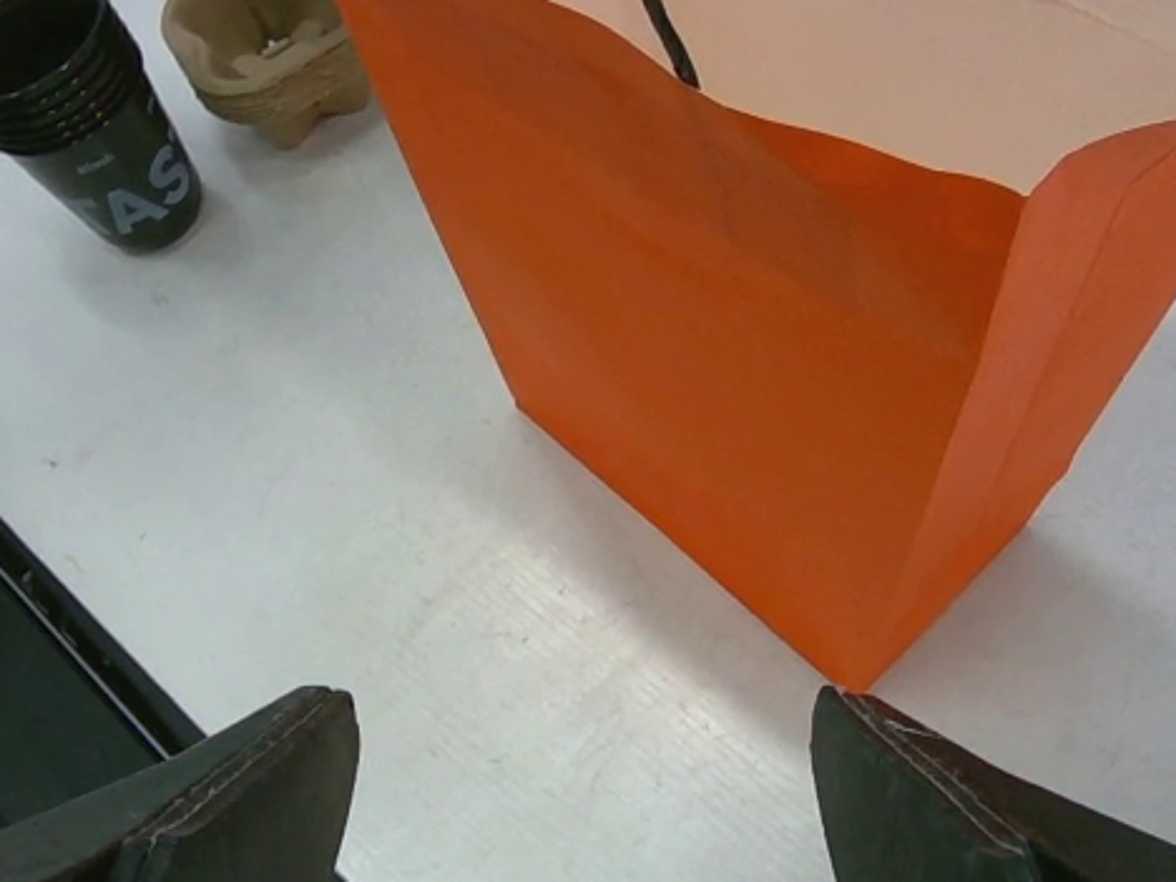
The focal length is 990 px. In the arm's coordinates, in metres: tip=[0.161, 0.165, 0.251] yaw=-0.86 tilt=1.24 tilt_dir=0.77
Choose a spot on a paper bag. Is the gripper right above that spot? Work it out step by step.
Paper bag: at (822, 219)
Where the gripper would land: (674, 810)
Offset right in the image ≈ 0.046 m
Offset up in the image ≈ 0.087 m
Image right, in the arm's axes = (cos(yaw), sin(yaw)) = (cos(-0.86), sin(-0.86)) = (0.652, -0.758)
Image up, in the arm's axes = (-sin(yaw), cos(yaw)) = (0.758, 0.652)
Move = offset right × image right + offset up × image up = 0.046 × (0.652, -0.758) + 0.087 × (0.758, 0.652) = (0.096, 0.022) m
Goal = tip + move = (0.161, 0.165) + (0.096, 0.022) = (0.257, 0.187) m
Distance to move = √(0.096² + 0.022²) = 0.098 m
Lined up (within 0.02 m)? 0.098 ≥ 0.02, so no
